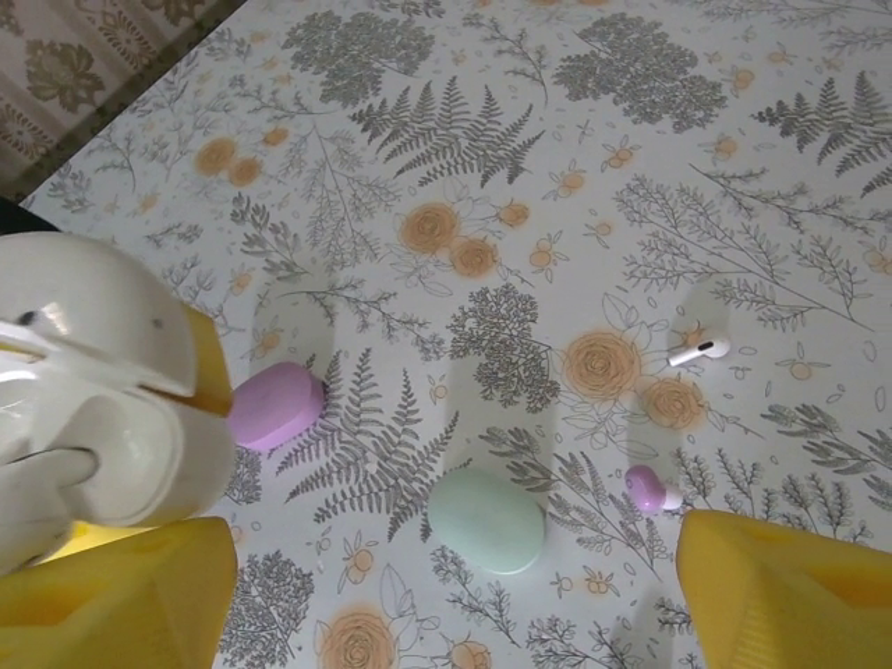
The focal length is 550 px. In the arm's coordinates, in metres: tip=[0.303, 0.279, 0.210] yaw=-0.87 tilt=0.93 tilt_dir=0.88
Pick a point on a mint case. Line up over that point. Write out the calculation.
Mint case: at (485, 519)
Going straight down, the gripper lands at: (550, 585)
Gap right in the image ≈ -0.026 m
Gap up in the image ≈ 0.028 m
Image right, in the arm's axes = (cos(yaw), sin(yaw)) = (cos(-0.87), sin(-0.87)) = (0.645, -0.764)
Image up, in the arm's axes = (-sin(yaw), cos(yaw)) = (0.764, 0.645)
Move = gap right · image right + gap up · image up = -0.026 · (0.645, -0.764) + 0.028 · (0.764, 0.645) = (0.005, 0.038) m
Goal = tip + move = (0.303, 0.279) + (0.005, 0.038) = (0.308, 0.317) m
Distance to move = √(0.005² + 0.038²) = 0.038 m
Lined up before moving (within 0.02 m)? 0.038 ≥ 0.02, so no
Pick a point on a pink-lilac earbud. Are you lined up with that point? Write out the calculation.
Pink-lilac earbud: at (648, 487)
Going straight down, the gripper lands at: (550, 585)
Gap right in the image ≈ 0.051 m
Gap up in the image ≈ 0.041 m
Image right, in the arm's axes = (cos(yaw), sin(yaw)) = (cos(-0.87), sin(-0.87)) = (0.645, -0.764)
Image up, in the arm's axes = (-sin(yaw), cos(yaw)) = (0.764, 0.645)
Move = gap right · image right + gap up · image up = 0.051 · (0.645, -0.764) + 0.041 · (0.764, 0.645) = (0.064, -0.013) m
Goal = tip + move = (0.303, 0.279) + (0.064, -0.013) = (0.367, 0.266) m
Distance to move = √(0.064² + (-0.013)²) = 0.065 m
Lined up (within 0.02 m)? 0.065 ≥ 0.02, so no
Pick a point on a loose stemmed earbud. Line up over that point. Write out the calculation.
Loose stemmed earbud: at (697, 350)
Going straight down, the gripper lands at: (550, 585)
Gap right in the image ≈ 0.087 m
Gap up in the image ≈ 0.107 m
Image right, in the arm's axes = (cos(yaw), sin(yaw)) = (cos(-0.87), sin(-0.87)) = (0.645, -0.764)
Image up, in the arm's axes = (-sin(yaw), cos(yaw)) = (0.764, 0.645)
Move = gap right · image right + gap up · image up = 0.087 · (0.645, -0.764) + 0.107 · (0.764, 0.645) = (0.138, 0.003) m
Goal = tip + move = (0.303, 0.279) + (0.138, 0.003) = (0.441, 0.282) m
Distance to move = √(0.138² + 0.003²) = 0.138 m
Lined up before moving (within 0.02 m)? 0.138 ≥ 0.02, so no
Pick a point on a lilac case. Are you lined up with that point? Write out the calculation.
Lilac case: at (275, 404)
Going straight down, the gripper lands at: (550, 585)
Gap right in the image ≈ -0.145 m
Gap up in the image ≈ 0.098 m
Image right, in the arm's axes = (cos(yaw), sin(yaw)) = (cos(-0.87), sin(-0.87)) = (0.645, -0.764)
Image up, in the arm's axes = (-sin(yaw), cos(yaw)) = (0.764, 0.645)
Move = gap right · image right + gap up · image up = -0.145 · (0.645, -0.764) + 0.098 · (0.764, 0.645) = (-0.019, 0.174) m
Goal = tip + move = (0.303, 0.279) + (-0.019, 0.174) = (0.284, 0.453) m
Distance to move = √((-0.019)² + 0.174²) = 0.175 m
Lined up (within 0.02 m)? 0.175 ≥ 0.02, so no
